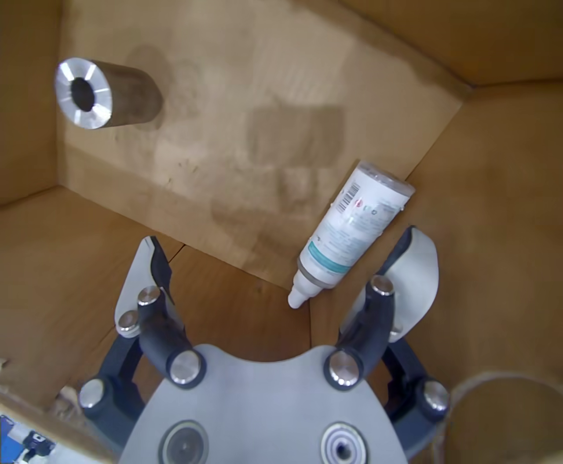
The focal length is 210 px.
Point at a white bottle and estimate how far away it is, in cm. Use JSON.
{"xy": [372, 197], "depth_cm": 13.5}
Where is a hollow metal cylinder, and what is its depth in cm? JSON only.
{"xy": [96, 94], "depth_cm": 11.2}
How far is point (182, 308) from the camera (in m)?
0.162
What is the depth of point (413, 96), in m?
0.129
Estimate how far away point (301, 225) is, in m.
0.185
